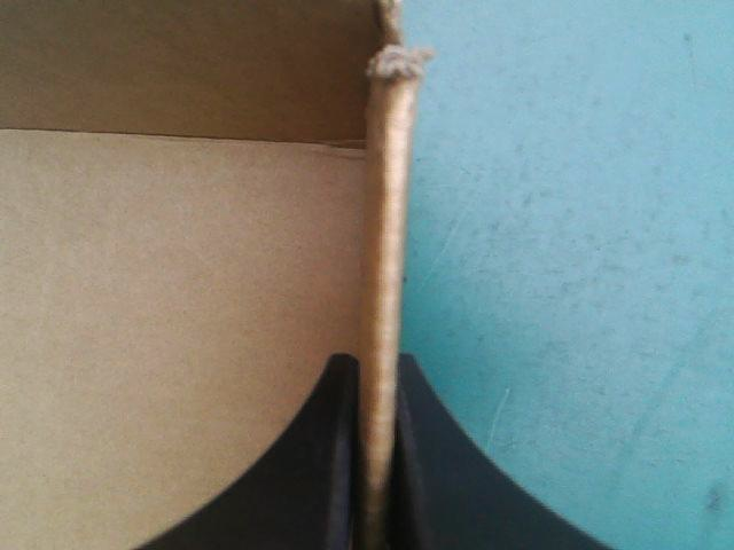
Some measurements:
Operator: Less than 400 mm from the camera: is that where the point at (x=453, y=319) is? Answer yes or no.
Robot: yes
Operator: I need the actual distance from the point at (x=453, y=319) to the point at (x=672, y=39), not the on-screen one. [millimeters] No need to be exact. Reply in plain English.
Robot: Estimated: 104 mm.
Operator: Depth estimate for the point at (x=223, y=339), please. [millimeters] No need to be exact. Reply in plain English.
Robot: It's roughly 163 mm from the lens.
Operator: I need the actual distance from the point at (x=284, y=190) to the point at (x=672, y=256), not the on-screen one. [millimeters] No need to be exact. Reply in plain English.
Robot: Just about 116 mm.
Operator: Next: the point at (x=672, y=256) or the point at (x=318, y=112), which is closer to the camera? Reply in plain English.
Robot: The point at (x=318, y=112) sits closer.
